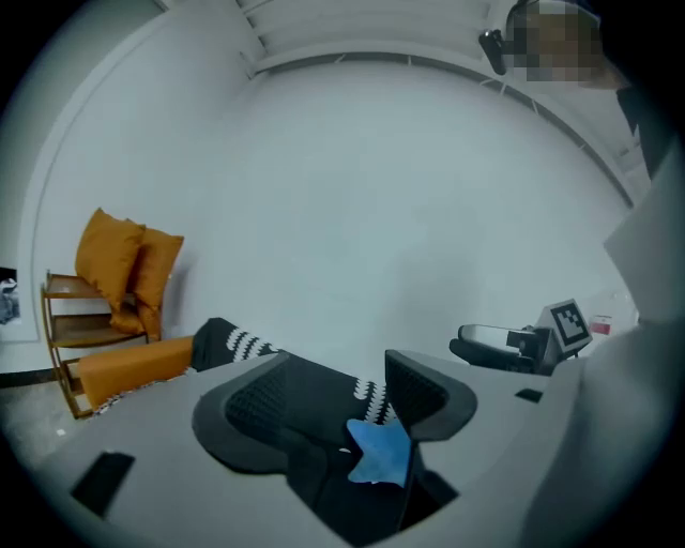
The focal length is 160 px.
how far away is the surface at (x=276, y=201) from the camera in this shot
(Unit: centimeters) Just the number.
69.4
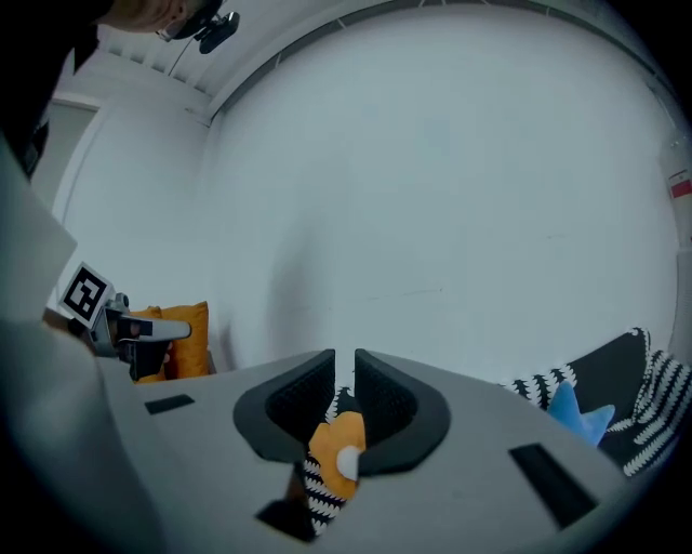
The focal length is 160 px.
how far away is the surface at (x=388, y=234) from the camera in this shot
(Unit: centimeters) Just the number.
43.1
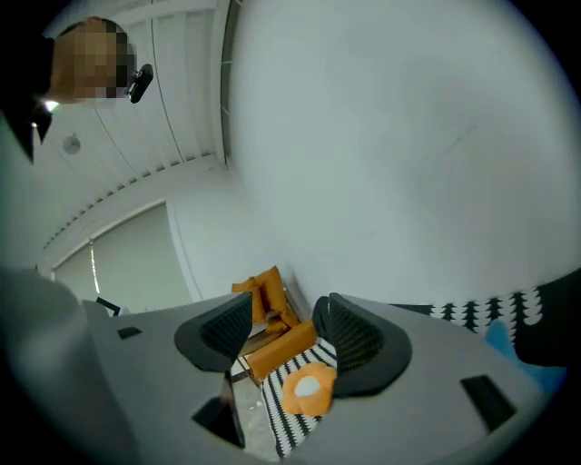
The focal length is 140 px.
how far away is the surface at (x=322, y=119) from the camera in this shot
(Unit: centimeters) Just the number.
39.0
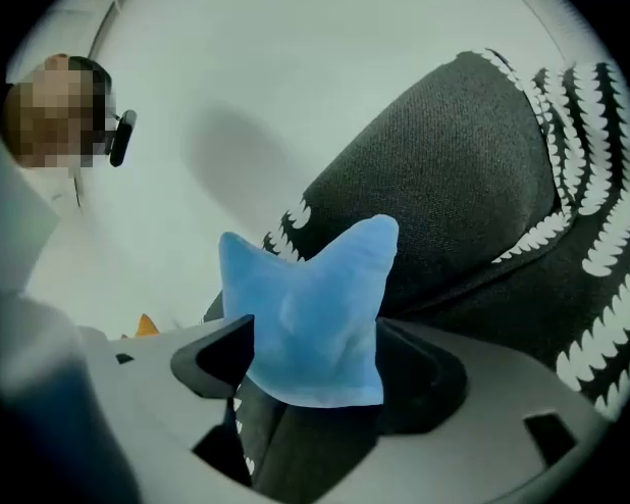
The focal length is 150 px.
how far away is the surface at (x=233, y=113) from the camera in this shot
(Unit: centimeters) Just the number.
23.7
